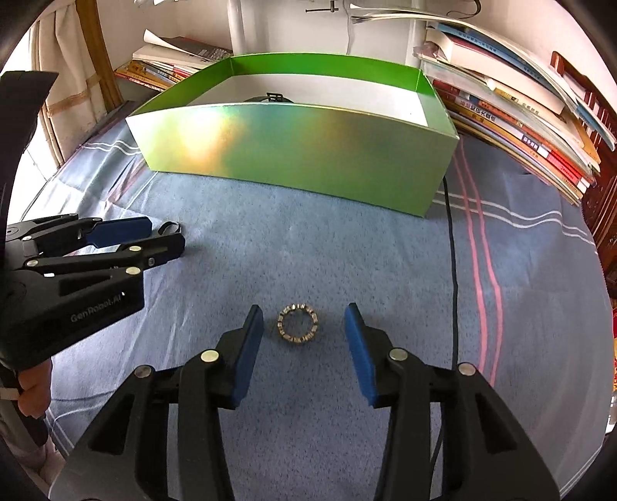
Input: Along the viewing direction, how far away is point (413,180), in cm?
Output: Estimated at 14.1 cm.
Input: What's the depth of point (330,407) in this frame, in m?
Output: Close to 0.101 m.
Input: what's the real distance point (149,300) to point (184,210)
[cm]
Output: 8.1 cm
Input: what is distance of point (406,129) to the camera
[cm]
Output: The camera is 11.3 cm from point (406,129).
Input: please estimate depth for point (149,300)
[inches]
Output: The camera is 5.3 in from point (149,300).
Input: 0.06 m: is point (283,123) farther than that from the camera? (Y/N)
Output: Y.
